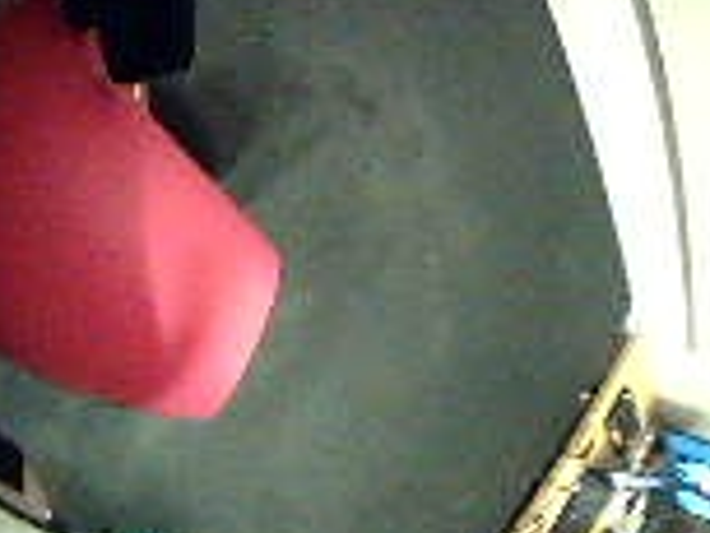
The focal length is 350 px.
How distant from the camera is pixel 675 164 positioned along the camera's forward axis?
42.7 centimetres

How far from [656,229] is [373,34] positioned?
24.38 inches

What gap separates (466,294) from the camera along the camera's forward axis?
0.442 m

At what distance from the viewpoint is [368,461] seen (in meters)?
0.406

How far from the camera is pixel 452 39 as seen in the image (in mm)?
394

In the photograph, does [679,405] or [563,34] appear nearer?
[563,34]

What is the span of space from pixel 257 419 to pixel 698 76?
729mm

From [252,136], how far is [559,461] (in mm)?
912

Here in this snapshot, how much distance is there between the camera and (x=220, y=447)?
13.40 inches

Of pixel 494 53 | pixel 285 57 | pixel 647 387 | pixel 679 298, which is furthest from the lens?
pixel 647 387

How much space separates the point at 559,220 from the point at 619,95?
0.249 metres

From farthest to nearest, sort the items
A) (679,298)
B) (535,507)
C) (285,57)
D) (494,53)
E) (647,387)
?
1. (647,387)
2. (535,507)
3. (679,298)
4. (494,53)
5. (285,57)

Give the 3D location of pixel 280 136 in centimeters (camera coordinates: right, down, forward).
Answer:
(-7.5, -11.8, 34.3)

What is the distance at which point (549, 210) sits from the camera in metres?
0.490

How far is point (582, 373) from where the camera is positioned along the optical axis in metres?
0.577

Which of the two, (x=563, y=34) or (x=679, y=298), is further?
(x=679, y=298)

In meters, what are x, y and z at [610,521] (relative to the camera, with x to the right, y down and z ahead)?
(0.752, 0.881, 0.778)

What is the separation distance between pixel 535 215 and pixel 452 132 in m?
0.190

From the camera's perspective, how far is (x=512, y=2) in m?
0.419

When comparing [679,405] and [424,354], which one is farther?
[679,405]

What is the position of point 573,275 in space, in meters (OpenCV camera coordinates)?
(0.372, 0.012, 0.534)

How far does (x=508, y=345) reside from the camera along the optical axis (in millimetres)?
480

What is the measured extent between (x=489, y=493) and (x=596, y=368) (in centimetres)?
35.9
